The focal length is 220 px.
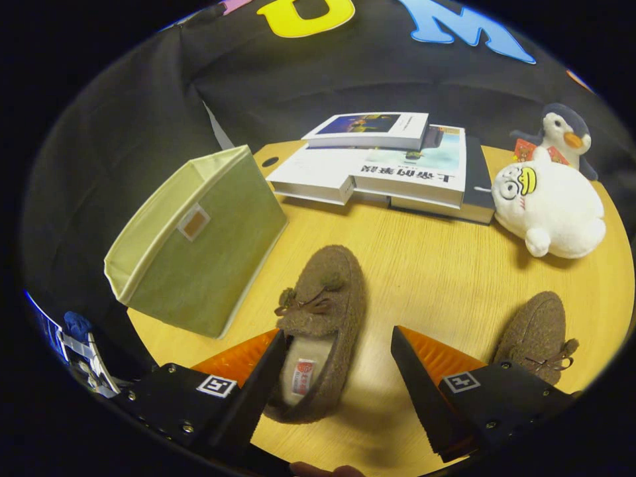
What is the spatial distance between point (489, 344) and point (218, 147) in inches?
48.35

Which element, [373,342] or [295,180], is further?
[295,180]

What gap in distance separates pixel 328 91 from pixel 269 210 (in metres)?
0.518

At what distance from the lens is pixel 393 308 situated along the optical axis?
0.771 ft

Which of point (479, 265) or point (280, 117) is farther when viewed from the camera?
point (280, 117)

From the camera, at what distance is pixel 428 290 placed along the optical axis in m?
0.232

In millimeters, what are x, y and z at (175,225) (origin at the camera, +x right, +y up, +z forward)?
(-162, 18, 209)

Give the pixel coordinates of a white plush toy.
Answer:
[547,209]

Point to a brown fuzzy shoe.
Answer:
(322, 311)

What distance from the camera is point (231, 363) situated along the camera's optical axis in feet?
0.287

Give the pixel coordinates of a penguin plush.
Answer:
(564, 136)

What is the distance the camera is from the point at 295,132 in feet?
2.379

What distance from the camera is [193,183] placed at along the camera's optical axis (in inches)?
15.52

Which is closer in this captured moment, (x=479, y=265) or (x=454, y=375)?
(x=454, y=375)

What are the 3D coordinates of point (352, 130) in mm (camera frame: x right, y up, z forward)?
(61, 242, 371)

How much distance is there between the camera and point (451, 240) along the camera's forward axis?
263mm

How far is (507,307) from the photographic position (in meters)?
0.172

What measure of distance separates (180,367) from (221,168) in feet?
0.845

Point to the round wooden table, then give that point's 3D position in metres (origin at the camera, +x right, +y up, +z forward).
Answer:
(438,265), at (0.154, -0.039, 0.248)

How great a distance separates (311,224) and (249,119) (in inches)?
28.56

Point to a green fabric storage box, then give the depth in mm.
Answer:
[199, 245], 246 mm

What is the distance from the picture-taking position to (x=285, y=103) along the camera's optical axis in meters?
0.633
